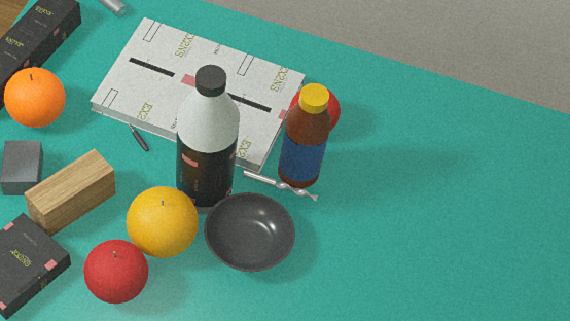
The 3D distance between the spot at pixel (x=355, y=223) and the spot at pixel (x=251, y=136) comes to 15.7 cm.
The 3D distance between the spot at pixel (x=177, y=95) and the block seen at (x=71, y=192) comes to 19.7 cm.
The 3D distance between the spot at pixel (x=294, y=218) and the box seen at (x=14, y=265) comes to 31.0 cm.
